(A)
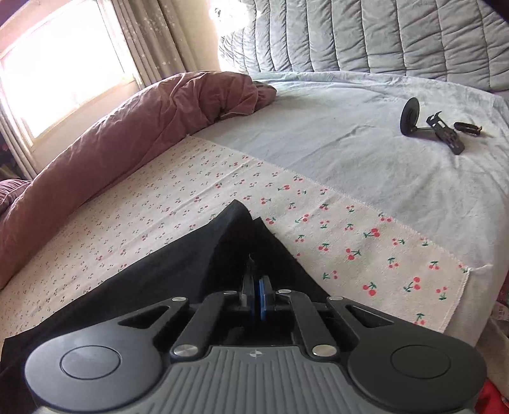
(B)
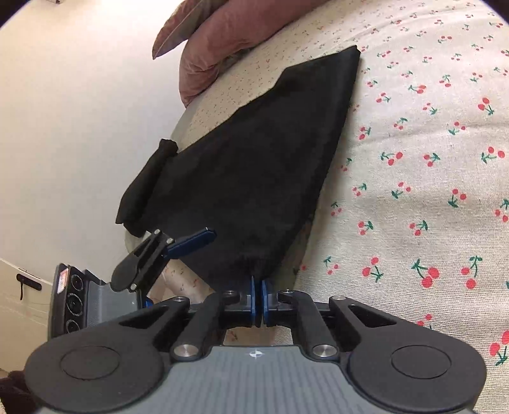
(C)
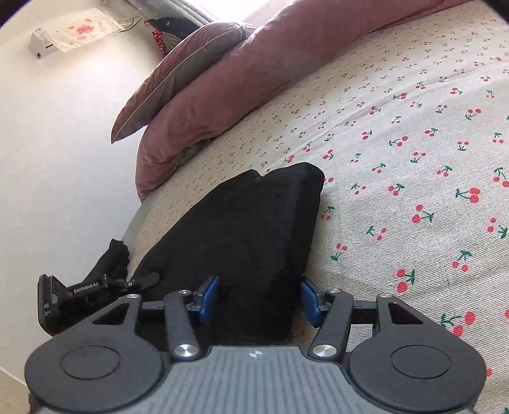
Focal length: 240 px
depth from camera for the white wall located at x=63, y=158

About 104.5 centimetres.

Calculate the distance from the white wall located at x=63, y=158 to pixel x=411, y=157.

About 161.6 centimetres.

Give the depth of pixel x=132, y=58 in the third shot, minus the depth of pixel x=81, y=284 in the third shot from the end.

123.9 centimetres.

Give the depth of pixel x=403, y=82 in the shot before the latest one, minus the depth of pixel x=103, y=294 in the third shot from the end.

-7.7 centimetres.

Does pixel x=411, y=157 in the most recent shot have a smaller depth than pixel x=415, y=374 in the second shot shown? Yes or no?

No.

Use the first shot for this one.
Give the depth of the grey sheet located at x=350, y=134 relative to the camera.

About 41.4 centimetres.

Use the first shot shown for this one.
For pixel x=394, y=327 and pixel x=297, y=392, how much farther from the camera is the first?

About 2.2 centimetres.

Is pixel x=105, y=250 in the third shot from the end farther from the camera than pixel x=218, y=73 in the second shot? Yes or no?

No.

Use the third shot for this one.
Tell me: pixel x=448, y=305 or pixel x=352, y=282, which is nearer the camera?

Pixel x=448, y=305.

